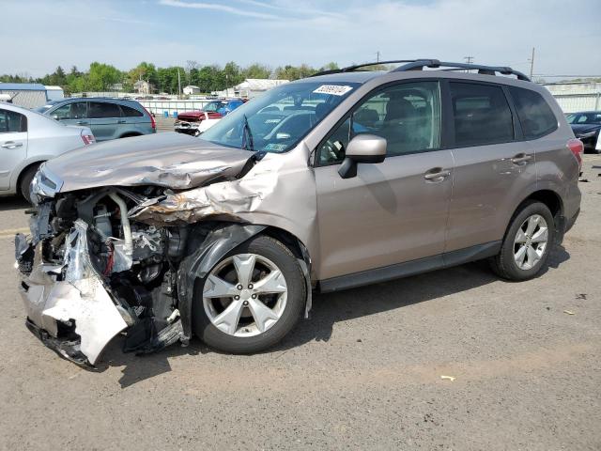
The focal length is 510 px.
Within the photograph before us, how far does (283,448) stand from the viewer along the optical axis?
2.62m

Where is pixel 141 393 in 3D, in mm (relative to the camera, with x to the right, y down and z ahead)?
(-944, 994, 3047)

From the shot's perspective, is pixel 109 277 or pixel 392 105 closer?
pixel 109 277

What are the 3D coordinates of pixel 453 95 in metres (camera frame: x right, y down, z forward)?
(1.27, -1.08, 4.26)

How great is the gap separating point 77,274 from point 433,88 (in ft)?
9.88

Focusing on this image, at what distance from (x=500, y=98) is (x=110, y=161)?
3373mm

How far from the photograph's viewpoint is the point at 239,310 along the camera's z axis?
3.38m

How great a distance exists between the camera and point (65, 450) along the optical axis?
2.57m

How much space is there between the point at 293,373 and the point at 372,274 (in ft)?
3.33

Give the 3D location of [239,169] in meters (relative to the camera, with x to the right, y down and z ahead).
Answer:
(-0.39, -0.36, 3.31)

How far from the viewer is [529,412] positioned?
9.64ft

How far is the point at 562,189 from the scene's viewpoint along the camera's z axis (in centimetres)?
496

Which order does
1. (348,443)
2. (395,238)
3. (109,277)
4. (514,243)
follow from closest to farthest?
(348,443) < (109,277) < (395,238) < (514,243)

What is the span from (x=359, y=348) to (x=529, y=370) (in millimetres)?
1128

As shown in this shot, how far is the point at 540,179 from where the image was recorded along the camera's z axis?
4.71 metres

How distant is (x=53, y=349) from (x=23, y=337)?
0.64 meters

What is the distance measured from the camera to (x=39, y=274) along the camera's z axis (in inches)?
126

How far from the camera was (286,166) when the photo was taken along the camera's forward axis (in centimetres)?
343

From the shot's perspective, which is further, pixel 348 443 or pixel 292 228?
pixel 292 228

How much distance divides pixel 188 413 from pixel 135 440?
319 millimetres

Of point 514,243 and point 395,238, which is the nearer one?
point 395,238

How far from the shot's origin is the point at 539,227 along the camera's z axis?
493 cm

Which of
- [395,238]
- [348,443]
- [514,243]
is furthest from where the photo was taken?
[514,243]
